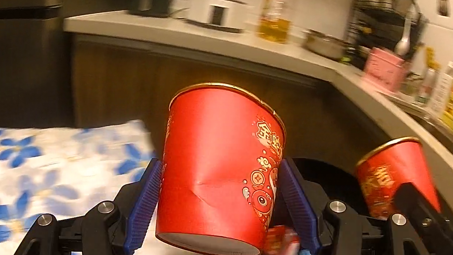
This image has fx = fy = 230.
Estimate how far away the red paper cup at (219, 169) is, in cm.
11.5
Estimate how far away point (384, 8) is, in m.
0.814
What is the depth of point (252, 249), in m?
0.086
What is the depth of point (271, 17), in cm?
95.5
